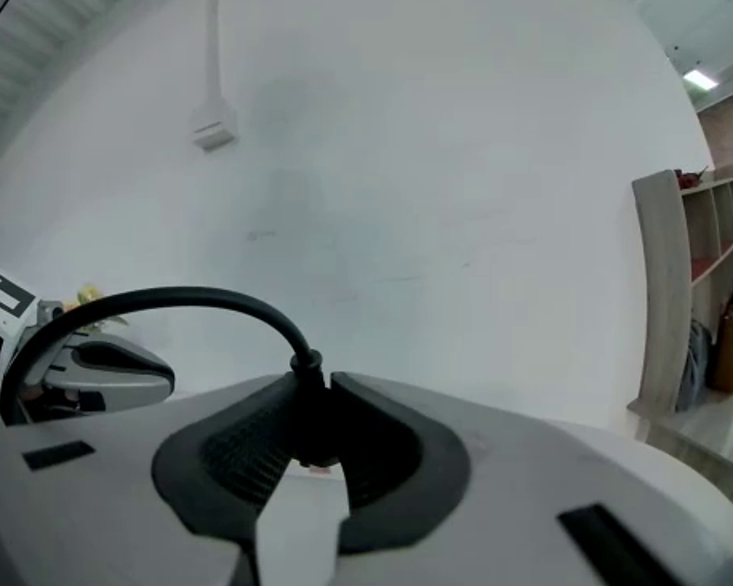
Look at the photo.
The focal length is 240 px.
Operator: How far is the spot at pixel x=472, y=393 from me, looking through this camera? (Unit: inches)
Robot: 19.7 in
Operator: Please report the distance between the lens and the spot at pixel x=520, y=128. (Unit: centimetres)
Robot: 44.4 cm
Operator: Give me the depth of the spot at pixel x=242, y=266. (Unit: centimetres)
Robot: 44.6 cm
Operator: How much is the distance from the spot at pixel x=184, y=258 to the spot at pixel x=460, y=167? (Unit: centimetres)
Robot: 62.6 cm
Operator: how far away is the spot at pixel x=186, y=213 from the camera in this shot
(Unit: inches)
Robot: 16.7 in
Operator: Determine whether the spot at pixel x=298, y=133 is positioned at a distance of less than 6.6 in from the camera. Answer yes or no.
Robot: No
